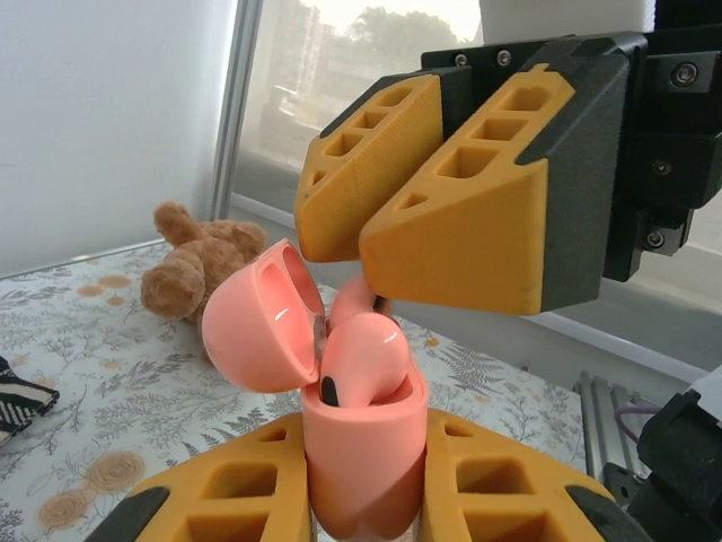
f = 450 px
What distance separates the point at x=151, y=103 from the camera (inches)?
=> 27.9 inches
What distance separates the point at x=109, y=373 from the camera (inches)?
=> 17.4 inches
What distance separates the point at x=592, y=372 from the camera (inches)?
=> 29.5 inches
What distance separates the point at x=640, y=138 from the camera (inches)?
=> 4.7 inches
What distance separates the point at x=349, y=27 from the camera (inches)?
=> 30.4 inches
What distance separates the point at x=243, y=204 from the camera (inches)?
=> 37.0 inches
